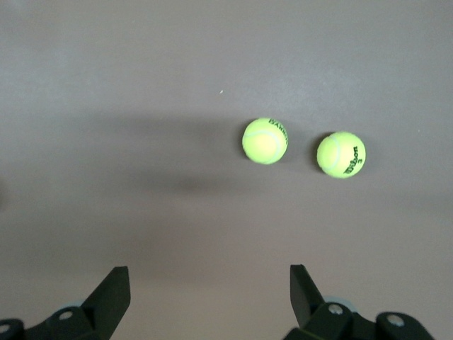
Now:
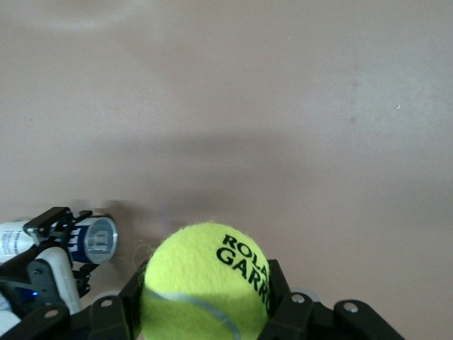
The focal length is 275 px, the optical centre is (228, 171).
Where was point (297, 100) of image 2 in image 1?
[139, 80]
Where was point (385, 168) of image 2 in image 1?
[210, 145]
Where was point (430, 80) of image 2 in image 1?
[244, 74]
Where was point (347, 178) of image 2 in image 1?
[181, 151]
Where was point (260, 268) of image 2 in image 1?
moved
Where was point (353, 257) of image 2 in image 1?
[186, 219]
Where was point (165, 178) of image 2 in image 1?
[24, 141]
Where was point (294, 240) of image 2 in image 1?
[139, 203]
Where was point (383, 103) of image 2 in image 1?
[209, 90]
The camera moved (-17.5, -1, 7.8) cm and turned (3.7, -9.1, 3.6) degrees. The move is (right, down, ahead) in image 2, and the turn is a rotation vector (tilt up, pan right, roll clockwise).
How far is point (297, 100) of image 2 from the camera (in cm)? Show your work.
Match in image 1: (139, 80)
Lens distortion: small
Without the rotation = (139, 80) rotated by (-3.7, 9.1, -3.6) degrees = (182, 106)
Shift in x = 182 - 297 = -115 px
Pixels from centre = 182 - 228 = -46 px
Depth = (focal length * move right - pixels from centre * move ahead) / shift = (275 * (-17.5) - (-46) * 7.8) / (-115) = (-4812.5 - (-358.8)) / (-115) = -4453.7 / (-115) = 38.7 cm
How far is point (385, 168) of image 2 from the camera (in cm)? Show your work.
Match in image 1: (210, 145)
Lens distortion: small
Without the rotation = (210, 145) rotated by (-3.7, 9.1, -3.6) degrees = (253, 163)
Shift in x = 253 - 385 = -132 px
Pixels from centre = 253 - 228 = 25 px
Depth = (focal length * move right - pixels from centre * move ahead) / shift = (275 * (-17.5) - 25 * 7.8) / (-132) = (-4812.5 - 195) / (-132) = -5007.5 / (-132) = 37.9 cm
